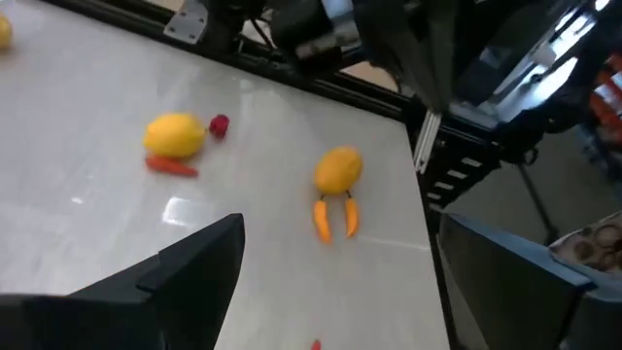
The z-distance from the camera to the yellow-orange oval fruit seen at (340, 165) is 398 mm.
